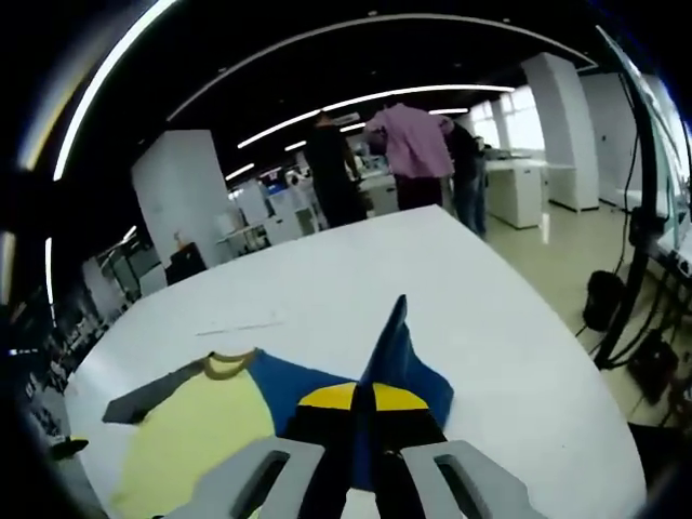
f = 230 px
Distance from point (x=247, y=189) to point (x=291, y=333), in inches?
roughly 92.6 in
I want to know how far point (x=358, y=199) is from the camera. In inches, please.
Around 72.1 in.
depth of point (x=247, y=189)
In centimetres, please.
Estimated at 217.2 cm.
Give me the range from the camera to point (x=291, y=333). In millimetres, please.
393 mm, roughly.
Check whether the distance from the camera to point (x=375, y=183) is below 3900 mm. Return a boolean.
true
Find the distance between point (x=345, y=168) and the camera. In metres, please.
Close to 1.683 m.
